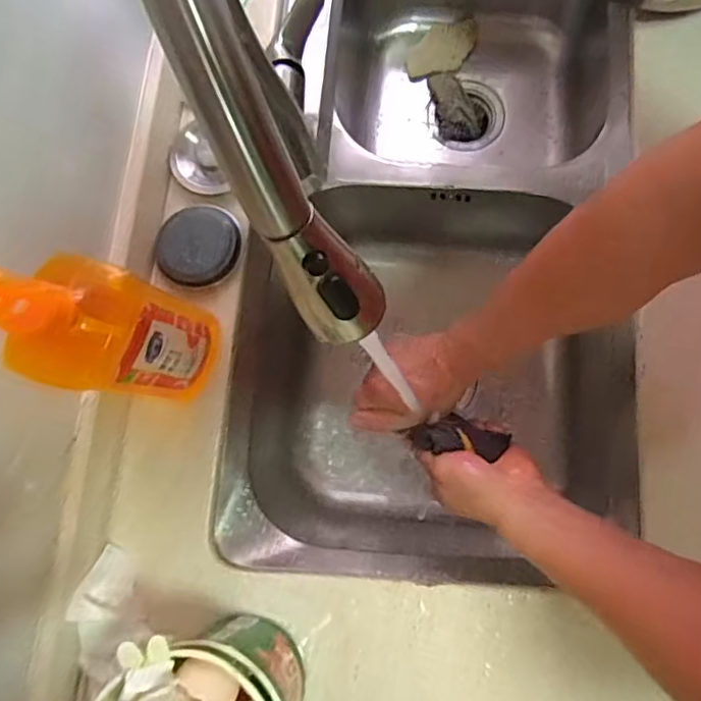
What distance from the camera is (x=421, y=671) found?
1.665 feet

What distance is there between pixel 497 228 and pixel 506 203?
74mm

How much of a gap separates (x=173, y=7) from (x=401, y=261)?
1.872 ft

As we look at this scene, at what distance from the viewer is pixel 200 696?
0.405 metres

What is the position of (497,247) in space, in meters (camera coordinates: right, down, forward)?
(0.199, -0.139, 0.726)

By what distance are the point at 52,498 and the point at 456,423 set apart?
33.9cm

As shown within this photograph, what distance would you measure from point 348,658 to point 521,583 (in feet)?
0.528

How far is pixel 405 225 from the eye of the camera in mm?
710

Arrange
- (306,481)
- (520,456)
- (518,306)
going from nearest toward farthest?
(518,306), (520,456), (306,481)

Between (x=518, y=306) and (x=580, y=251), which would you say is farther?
(x=518, y=306)

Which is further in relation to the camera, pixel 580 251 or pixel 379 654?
pixel 379 654

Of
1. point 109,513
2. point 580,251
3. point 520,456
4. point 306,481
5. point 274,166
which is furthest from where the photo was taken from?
point 306,481

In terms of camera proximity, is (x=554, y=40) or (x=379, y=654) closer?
(x=379, y=654)

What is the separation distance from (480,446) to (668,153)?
0.292 meters

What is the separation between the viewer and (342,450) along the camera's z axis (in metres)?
0.753

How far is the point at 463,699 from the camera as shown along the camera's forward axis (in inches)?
19.78

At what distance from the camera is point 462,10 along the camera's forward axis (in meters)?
0.763

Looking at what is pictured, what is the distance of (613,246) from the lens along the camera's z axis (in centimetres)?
36.2

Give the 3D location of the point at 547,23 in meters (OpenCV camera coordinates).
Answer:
(0.281, -0.465, 0.738)

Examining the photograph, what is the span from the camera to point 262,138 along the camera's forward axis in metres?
0.232

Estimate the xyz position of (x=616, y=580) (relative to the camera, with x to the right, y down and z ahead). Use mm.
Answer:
(188, 160, 389)

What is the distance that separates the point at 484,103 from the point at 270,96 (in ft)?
1.410

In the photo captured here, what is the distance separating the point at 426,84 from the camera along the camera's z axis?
794 millimetres
